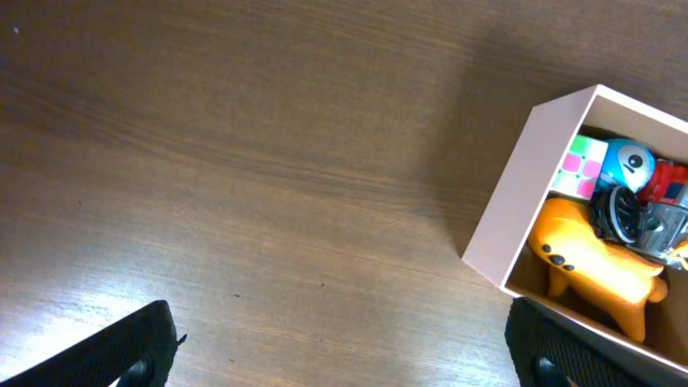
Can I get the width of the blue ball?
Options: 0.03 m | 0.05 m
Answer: 0.05 m
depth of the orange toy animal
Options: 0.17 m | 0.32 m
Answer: 0.32 m
